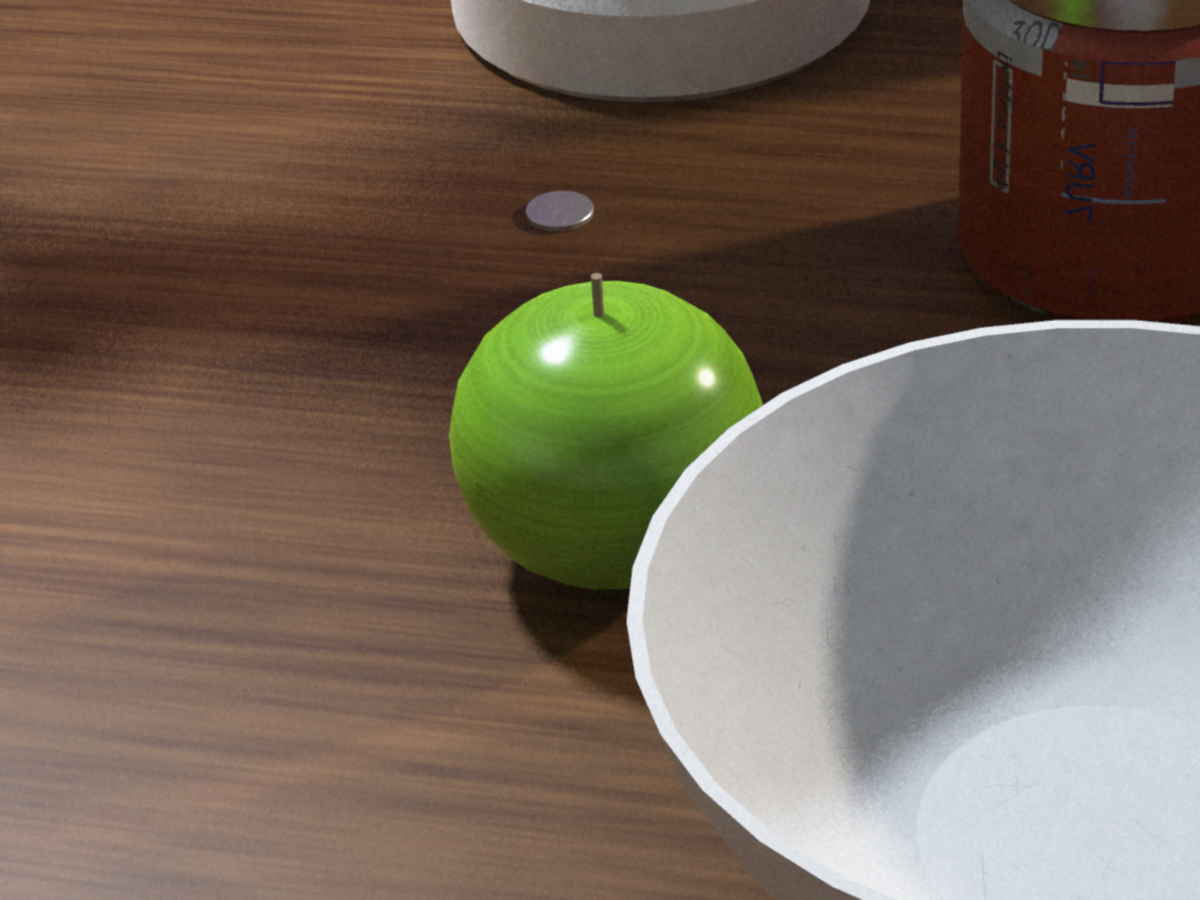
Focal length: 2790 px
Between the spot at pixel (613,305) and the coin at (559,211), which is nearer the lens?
spot at pixel (613,305)
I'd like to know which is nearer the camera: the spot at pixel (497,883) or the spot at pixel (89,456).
spot at pixel (497,883)
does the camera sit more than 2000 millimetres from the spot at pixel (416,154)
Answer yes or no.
no
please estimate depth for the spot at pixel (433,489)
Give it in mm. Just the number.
692
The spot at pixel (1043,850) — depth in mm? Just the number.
573
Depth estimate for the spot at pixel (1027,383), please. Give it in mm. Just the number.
619
